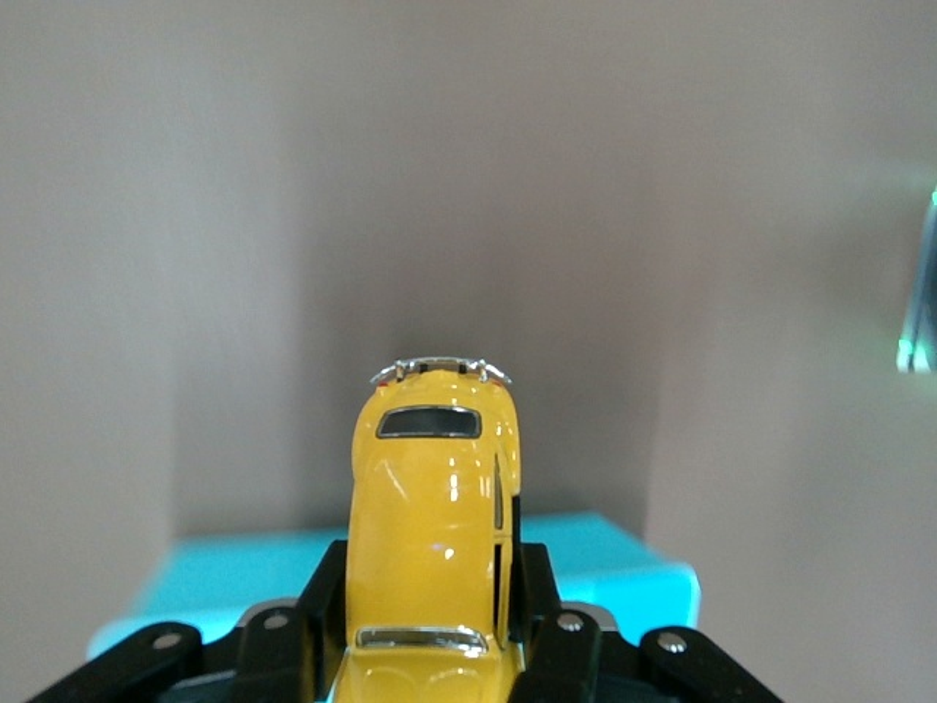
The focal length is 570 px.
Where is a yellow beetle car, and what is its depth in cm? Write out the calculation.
Pixel: (437, 443)
Edge pixels: (349, 530), (517, 530)
Apparent size = 517 − 349 = 168 px
Actual size ≈ 4.1 cm
Distance = focal length × actual size ÷ apparent size = 570 × 4.1 ÷ 168 = 13.9 cm
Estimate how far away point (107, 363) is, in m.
0.311
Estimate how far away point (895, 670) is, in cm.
56.3
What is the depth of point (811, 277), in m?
0.449
